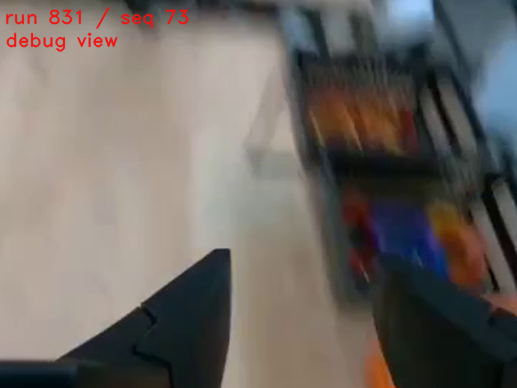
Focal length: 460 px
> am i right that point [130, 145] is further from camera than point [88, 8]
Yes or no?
No
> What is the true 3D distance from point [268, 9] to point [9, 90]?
My estimate is 380 mm.
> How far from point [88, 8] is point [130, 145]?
Around 238 mm, point to point.
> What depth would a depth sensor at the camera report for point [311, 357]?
Close to 432 mm.
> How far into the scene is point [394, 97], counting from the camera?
Estimated at 434 mm.
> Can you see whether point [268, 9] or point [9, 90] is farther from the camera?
point [268, 9]
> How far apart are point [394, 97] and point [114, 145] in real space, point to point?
I'd say 298 mm.
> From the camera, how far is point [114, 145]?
506 mm, roughly.
